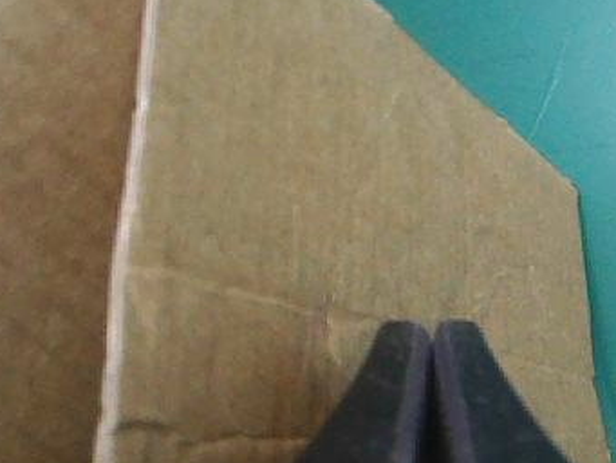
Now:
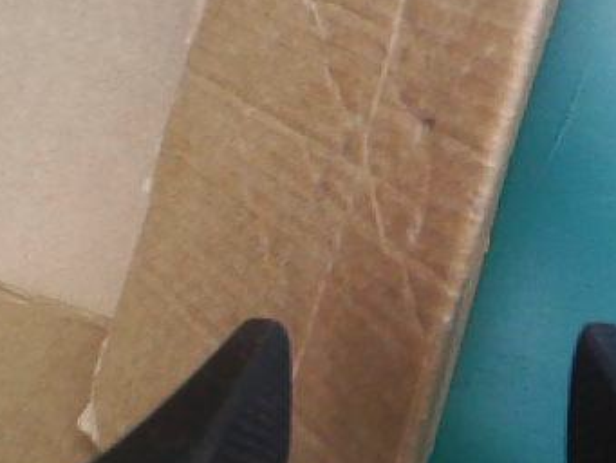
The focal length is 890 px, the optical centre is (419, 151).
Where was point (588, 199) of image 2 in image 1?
[573, 151]
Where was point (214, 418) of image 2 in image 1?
on the gripper
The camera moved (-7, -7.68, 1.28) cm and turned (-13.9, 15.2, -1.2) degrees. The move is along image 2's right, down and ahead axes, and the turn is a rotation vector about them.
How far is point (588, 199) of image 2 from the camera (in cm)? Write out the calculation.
In image 1: (573, 151)
Lens distortion: small
Corrected for the turn = (573, 151) rotated by (13.9, -15.2, 1.2) degrees = (337, -69)
Parallax in y = -69 - 199 = -268 px
Pixels from centre = -69 - 151 = -220 px
Depth = (focal length * move down - pixels from centre * move ahead) / parallax = (890 * (-7.68) - (-220) * 1.28) / (-268) = (-6835.2 - (-281.6)) / (-268) = -6553.6 / (-268) = 24.5 cm
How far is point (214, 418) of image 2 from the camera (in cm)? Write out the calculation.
In image 1: it moves with the camera, so can't triangulate
Depth by eye ≈ 9.1 cm
